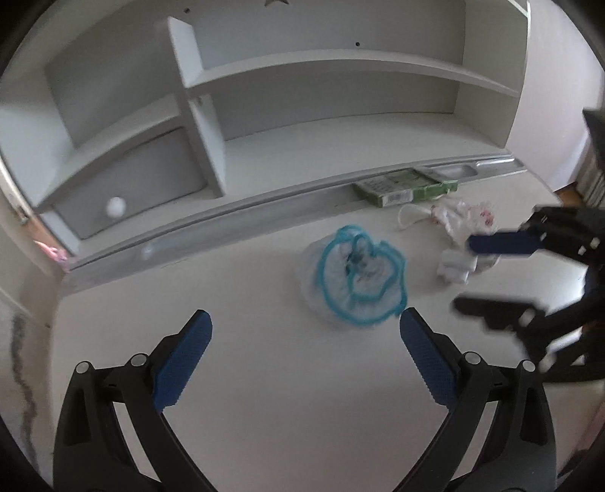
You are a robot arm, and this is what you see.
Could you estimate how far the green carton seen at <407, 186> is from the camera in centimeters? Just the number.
20.9
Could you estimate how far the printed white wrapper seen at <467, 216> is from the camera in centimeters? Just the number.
17.8
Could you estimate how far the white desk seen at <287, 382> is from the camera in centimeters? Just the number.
13.4
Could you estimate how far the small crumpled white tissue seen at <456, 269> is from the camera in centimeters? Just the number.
15.3
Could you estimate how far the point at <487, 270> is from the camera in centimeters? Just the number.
16.4
